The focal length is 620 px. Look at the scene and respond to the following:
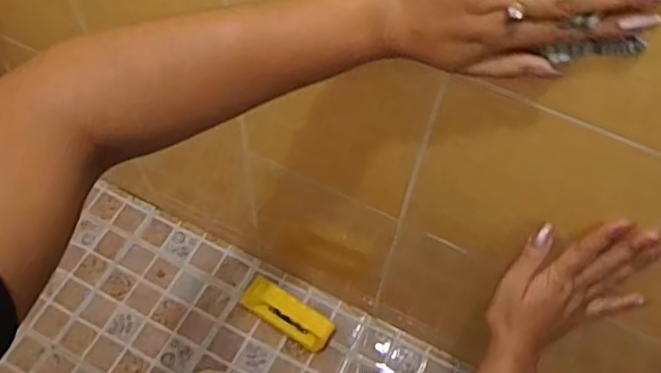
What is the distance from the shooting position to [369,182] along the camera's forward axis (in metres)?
0.628

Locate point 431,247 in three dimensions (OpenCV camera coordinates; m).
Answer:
(0.149, 0.090, 0.908)

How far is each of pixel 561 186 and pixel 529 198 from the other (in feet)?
0.124

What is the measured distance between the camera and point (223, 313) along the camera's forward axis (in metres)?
0.962

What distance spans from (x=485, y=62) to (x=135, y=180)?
818 millimetres

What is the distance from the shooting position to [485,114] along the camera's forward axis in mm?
483

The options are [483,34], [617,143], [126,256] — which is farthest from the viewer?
[126,256]

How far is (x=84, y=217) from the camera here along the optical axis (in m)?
1.046

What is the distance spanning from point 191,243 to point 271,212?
154 millimetres

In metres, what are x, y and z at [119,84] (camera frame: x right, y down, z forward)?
(-0.114, -0.055, 0.332)

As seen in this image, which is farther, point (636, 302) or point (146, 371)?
point (146, 371)

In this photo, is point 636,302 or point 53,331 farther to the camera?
point 53,331

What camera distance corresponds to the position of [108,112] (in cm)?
33.0

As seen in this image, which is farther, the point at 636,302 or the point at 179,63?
the point at 636,302

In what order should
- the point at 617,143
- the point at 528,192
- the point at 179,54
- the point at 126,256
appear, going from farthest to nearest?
the point at 126,256
the point at 528,192
the point at 617,143
the point at 179,54

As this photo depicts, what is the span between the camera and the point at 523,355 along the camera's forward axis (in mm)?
540

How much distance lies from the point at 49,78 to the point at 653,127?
0.382 metres

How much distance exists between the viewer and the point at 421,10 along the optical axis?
389 millimetres

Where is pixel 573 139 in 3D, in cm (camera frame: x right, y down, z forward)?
(18.3, -3.6, 46.5)

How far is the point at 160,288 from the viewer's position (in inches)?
38.95

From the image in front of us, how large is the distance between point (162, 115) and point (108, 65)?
0.133ft

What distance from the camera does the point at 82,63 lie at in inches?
12.94

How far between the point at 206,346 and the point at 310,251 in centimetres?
21.5
